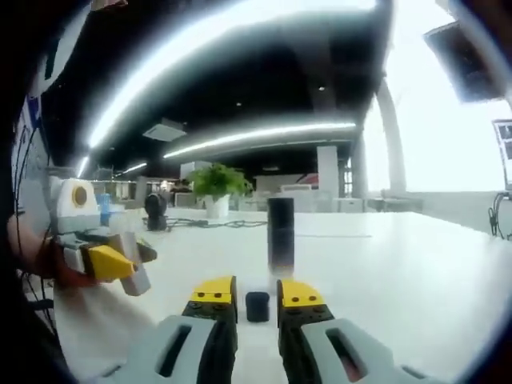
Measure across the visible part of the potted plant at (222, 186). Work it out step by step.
Real size ~ 26.1 cm
Endpoints: (204, 197), (243, 174)
Size in the image = sqrt((243 - 204)**2 + (197 - 174)**2) = 45 px
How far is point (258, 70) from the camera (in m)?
1.948
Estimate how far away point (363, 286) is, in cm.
18.5
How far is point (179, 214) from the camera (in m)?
0.971
